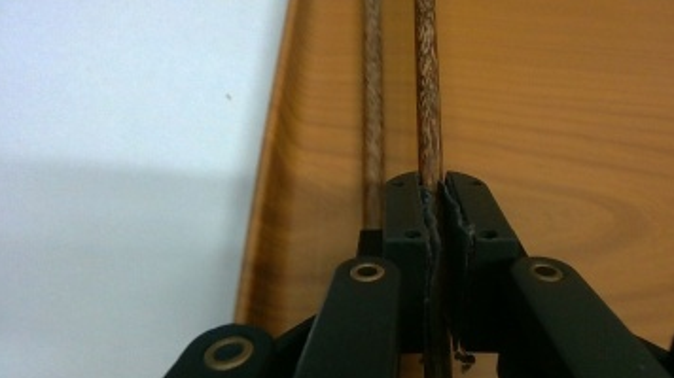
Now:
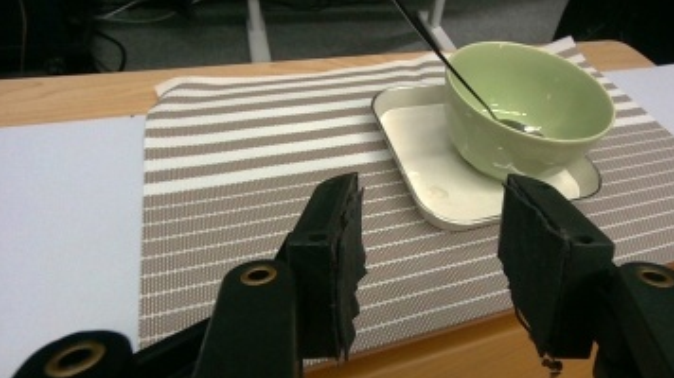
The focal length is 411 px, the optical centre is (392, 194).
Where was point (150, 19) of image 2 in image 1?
out of view
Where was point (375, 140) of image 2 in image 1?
out of view
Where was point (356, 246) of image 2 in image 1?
on the gripper
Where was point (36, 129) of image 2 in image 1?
out of view
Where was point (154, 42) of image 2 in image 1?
out of view
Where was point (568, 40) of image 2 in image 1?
out of view
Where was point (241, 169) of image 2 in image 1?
out of view
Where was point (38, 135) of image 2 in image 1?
out of view
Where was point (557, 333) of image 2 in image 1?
on the gripper
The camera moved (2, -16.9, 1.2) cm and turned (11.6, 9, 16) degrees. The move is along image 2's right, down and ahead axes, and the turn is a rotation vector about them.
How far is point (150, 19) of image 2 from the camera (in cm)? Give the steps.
Same point in image 1: out of view, so can't triangulate
Depth by eye ≈ 157.6 cm
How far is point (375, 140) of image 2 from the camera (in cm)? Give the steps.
Same point in image 1: out of view, so can't triangulate
Depth by eye ≈ 32.8 cm
